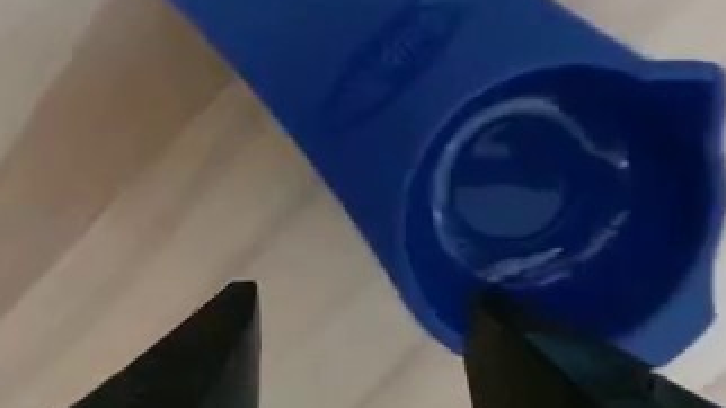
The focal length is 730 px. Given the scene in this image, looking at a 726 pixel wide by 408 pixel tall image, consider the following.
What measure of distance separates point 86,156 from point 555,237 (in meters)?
0.080

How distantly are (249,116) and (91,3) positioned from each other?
32 mm

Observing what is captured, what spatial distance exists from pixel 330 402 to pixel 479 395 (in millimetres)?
58

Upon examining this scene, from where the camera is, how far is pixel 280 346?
145 mm

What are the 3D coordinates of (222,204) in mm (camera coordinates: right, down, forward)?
(-26, 0, 132)

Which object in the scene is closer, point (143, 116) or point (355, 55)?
point (355, 55)

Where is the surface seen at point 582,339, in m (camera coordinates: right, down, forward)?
(0.025, 0.016, 0.089)

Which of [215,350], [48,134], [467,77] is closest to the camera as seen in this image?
[215,350]

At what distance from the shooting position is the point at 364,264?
142mm

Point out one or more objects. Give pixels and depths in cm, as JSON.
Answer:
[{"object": "bright blue measuring cup", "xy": [544, 213], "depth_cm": 11.8}]

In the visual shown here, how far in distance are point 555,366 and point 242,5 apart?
6.6cm

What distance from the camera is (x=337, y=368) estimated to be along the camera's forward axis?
15.0cm

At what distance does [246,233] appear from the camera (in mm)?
135

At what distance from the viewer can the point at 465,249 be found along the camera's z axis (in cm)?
11.7

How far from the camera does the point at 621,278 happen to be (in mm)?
117

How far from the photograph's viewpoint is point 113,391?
0.068 metres

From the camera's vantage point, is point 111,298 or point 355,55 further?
point 111,298

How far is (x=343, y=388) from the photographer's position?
152 mm
